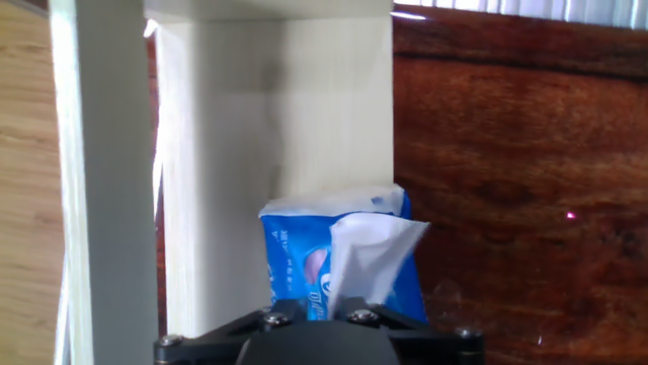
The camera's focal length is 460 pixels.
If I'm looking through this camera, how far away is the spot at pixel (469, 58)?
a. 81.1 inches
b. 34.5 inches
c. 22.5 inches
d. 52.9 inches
c
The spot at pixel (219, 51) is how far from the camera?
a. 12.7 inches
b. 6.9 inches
a
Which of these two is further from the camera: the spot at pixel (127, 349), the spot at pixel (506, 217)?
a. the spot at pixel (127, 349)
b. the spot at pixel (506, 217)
b
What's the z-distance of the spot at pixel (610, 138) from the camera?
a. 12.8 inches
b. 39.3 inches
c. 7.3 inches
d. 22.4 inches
d
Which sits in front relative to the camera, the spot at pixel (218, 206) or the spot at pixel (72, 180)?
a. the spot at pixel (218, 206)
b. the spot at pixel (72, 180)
b
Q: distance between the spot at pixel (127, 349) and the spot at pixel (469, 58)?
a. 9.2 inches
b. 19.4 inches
b
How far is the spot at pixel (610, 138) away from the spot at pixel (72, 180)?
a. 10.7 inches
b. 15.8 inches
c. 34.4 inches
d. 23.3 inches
d
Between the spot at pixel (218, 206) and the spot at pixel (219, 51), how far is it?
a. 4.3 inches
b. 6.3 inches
a
